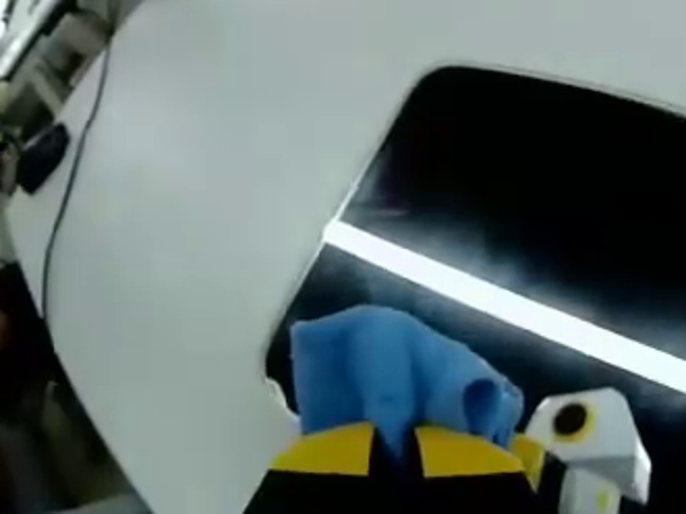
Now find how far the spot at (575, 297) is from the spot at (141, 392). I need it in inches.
Roughly 8.0 inches

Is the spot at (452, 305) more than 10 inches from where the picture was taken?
No

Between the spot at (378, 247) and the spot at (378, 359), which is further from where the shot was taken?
The spot at (378, 247)

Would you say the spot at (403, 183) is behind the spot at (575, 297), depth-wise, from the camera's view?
Yes

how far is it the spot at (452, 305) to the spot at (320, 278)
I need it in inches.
Roughly 2.1 inches

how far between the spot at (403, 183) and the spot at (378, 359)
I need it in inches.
Roughly 2.9 inches

